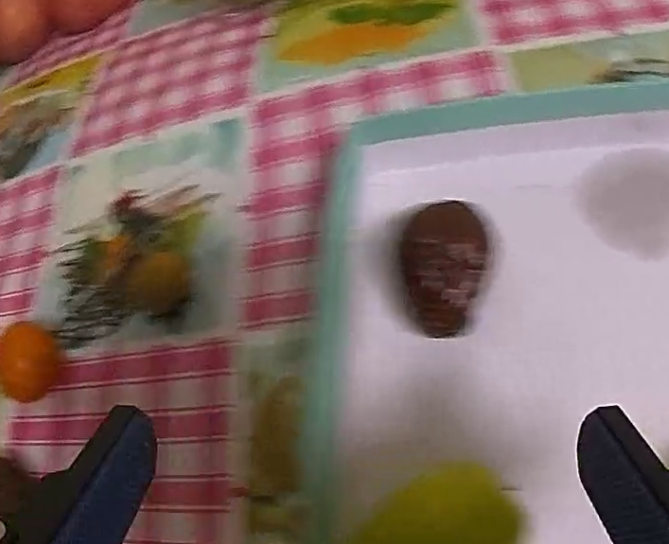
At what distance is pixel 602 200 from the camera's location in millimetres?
201

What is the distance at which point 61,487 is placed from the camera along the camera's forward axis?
0.08m

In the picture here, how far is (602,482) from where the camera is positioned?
93 mm

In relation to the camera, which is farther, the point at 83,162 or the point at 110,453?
the point at 83,162

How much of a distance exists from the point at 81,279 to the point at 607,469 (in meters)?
0.25

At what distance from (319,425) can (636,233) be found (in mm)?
130

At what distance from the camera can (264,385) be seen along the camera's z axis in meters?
0.21

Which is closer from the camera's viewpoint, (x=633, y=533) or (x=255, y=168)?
(x=633, y=533)

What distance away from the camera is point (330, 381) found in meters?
0.17

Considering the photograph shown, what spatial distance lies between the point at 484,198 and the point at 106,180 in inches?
7.83

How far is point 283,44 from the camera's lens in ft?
1.00

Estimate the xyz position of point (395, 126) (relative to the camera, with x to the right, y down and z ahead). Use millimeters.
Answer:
(23, -56, 218)

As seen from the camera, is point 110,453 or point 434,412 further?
point 434,412

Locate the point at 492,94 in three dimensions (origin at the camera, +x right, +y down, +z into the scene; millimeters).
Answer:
(69, -77, 238)

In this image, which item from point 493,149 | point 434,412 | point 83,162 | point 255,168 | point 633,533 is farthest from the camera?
point 83,162

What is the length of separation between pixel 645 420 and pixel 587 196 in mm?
88

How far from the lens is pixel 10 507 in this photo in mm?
180

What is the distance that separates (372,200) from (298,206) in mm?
35

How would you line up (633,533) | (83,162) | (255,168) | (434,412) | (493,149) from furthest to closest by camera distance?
1. (83,162)
2. (255,168)
3. (493,149)
4. (434,412)
5. (633,533)

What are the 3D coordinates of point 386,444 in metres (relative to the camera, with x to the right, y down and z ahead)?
(0.016, 0.056, 0.182)

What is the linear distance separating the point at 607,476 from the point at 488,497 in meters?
0.05

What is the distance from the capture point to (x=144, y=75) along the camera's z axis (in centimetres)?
33.3

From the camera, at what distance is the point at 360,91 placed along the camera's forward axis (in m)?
0.26
